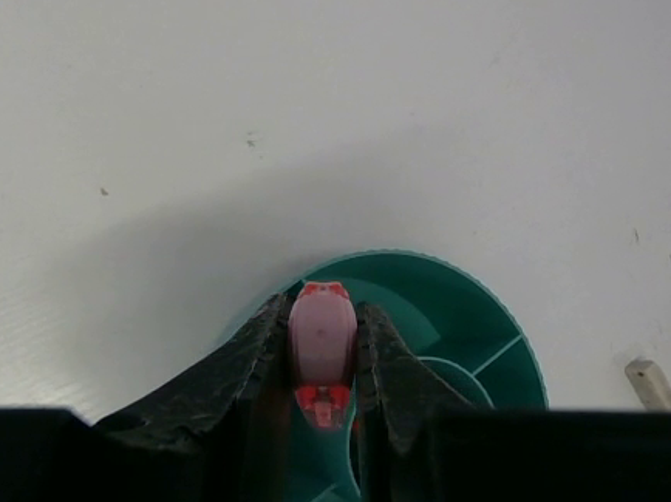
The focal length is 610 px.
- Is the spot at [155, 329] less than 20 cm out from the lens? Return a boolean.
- False
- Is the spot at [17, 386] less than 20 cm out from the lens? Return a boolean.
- False
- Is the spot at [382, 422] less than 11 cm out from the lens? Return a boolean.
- True
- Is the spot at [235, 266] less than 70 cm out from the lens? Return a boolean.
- True
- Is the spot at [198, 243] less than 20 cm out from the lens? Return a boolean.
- False
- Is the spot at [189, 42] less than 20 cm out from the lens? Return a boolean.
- False
